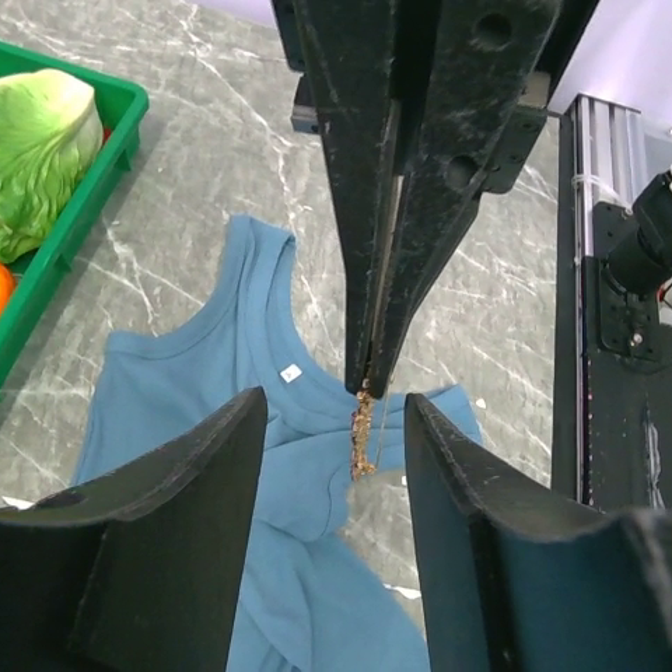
Say whether the garment at (x=315, y=609) is less than 20 centimetres from the pincer tips. (Y/N)
N
Along the gripper's pointing direction, would the lettuce at (x=7, y=147) lie beyond a 60 centimetres advance? (Y/N)
N
quick check: the lettuce at (x=7, y=147) left or right of the tool tip
left
